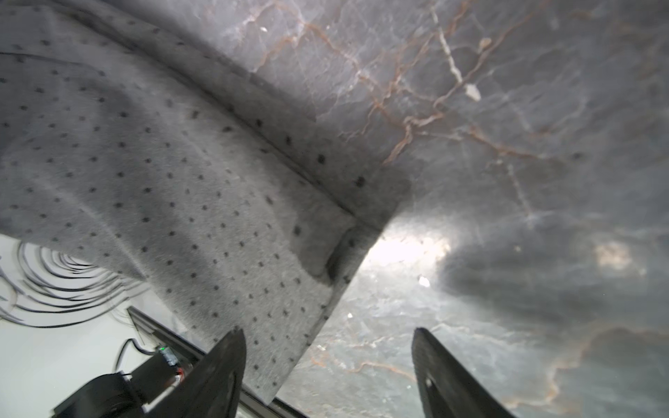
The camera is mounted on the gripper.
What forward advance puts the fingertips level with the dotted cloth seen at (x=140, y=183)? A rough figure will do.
10 centimetres

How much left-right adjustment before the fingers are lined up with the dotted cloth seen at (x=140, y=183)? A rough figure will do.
14 centimetres to the left

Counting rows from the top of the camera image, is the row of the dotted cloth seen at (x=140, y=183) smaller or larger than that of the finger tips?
smaller

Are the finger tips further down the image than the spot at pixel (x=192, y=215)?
yes

